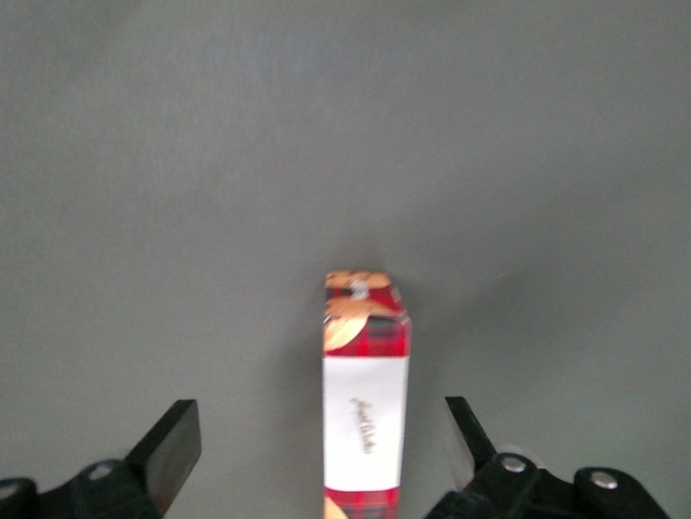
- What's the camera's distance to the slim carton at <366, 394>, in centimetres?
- 21.1 centimeters.
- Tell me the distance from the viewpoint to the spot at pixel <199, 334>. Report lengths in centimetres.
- 29.9 centimeters.
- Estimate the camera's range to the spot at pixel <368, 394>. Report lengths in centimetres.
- 21.1 centimeters.
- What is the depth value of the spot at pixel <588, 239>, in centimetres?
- 29.4 centimeters.
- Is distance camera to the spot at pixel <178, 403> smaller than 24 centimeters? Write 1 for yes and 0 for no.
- 1
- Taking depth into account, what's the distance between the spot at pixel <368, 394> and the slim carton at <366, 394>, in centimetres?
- 0.1 centimeters.
